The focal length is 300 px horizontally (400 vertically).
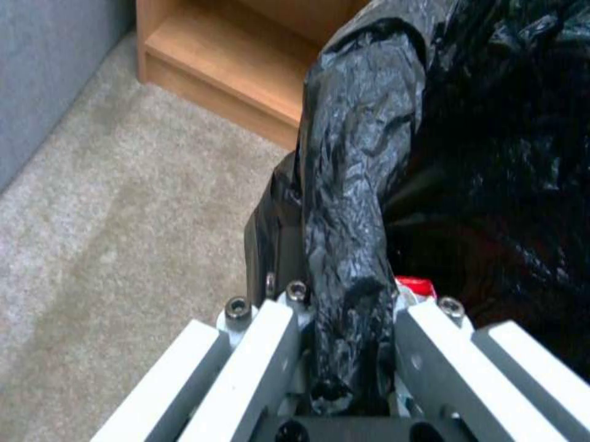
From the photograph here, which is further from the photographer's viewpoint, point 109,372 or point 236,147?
point 236,147

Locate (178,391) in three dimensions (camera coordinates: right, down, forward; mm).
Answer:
(-27, 30, 70)

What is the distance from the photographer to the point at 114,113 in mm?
536

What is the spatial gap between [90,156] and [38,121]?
0.235 ft

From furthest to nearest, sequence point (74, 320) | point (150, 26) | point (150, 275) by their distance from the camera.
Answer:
point (150, 26), point (150, 275), point (74, 320)

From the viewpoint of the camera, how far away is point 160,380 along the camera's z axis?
0.072 metres

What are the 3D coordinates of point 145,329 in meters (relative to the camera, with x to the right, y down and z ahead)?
(-0.191, 0.105, 0.383)

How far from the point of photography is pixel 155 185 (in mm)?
493

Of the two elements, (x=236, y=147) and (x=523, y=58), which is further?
(x=236, y=147)

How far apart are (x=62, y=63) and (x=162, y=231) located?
25.1 cm

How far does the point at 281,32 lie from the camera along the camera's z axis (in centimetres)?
75.3

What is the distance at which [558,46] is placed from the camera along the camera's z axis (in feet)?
0.492

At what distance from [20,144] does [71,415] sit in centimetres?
29.0

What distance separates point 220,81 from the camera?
581mm

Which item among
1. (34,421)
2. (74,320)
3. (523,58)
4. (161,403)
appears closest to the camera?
(161,403)

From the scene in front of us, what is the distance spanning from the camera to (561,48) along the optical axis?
0.150 metres

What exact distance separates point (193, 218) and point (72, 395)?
0.762 feet

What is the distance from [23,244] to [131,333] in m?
0.165

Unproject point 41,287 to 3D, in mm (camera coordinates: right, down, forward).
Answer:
(-311, 62, 366)

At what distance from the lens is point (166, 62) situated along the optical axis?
22.94 inches

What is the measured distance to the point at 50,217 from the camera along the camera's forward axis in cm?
40.9

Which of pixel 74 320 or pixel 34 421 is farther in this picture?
pixel 74 320

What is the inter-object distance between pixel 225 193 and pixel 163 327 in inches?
8.20
